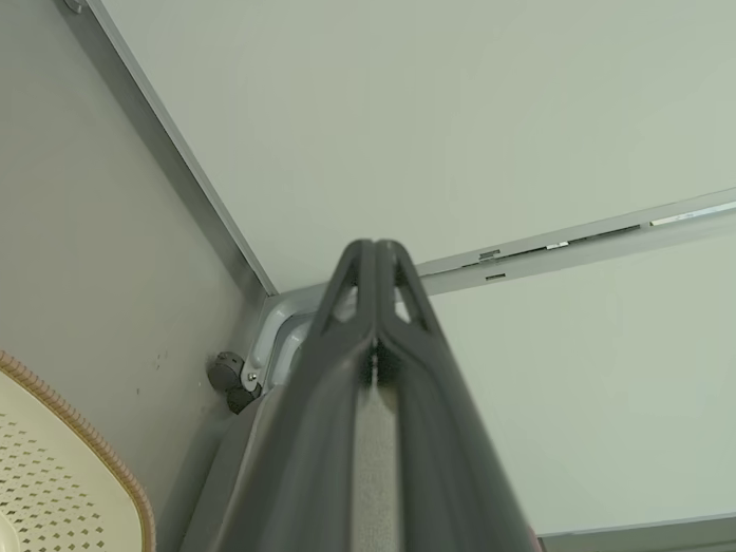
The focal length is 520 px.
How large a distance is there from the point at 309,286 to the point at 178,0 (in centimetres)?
52.3

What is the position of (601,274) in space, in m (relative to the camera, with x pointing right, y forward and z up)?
(0.406, 0.910, 0.003)

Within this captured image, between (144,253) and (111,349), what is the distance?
158 millimetres

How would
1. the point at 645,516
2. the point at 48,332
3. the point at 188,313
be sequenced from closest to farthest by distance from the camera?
the point at 48,332
the point at 188,313
the point at 645,516

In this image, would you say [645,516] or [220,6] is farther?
[645,516]

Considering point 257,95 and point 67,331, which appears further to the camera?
point 257,95

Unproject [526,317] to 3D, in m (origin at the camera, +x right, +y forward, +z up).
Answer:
(0.296, 0.985, -0.075)

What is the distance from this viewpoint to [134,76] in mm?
739

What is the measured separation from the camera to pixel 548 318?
98.4cm

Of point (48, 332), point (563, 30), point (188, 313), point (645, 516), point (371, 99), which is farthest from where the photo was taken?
point (645, 516)

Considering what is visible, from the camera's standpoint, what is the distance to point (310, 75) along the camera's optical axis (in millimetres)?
719

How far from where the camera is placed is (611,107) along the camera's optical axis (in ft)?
2.359

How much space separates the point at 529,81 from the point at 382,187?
0.268 m

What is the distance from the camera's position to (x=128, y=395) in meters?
0.697

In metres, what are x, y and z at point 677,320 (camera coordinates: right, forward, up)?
(0.567, 0.962, -0.080)

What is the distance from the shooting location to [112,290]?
27.83 inches

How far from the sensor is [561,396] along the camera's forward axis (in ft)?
3.671

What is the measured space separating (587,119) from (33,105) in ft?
2.464

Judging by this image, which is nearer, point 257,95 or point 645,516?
point 257,95

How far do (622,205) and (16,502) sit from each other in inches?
34.43

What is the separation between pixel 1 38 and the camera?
599 mm

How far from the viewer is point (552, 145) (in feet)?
2.503

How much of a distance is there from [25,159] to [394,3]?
1.646 ft
